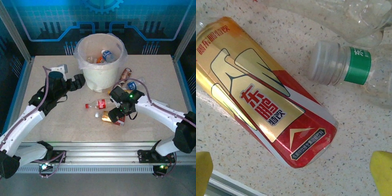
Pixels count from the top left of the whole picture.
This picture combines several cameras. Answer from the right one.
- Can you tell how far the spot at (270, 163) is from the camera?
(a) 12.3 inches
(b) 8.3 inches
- b
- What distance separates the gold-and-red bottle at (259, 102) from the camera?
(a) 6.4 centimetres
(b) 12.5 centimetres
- b
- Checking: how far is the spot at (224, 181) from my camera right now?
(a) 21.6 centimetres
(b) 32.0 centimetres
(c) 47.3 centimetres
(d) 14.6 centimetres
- a
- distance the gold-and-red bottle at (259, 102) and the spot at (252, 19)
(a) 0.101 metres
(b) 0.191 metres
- a
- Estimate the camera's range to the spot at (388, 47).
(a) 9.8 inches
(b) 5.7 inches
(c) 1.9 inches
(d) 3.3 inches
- b
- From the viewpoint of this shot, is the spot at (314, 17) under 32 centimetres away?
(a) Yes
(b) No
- a
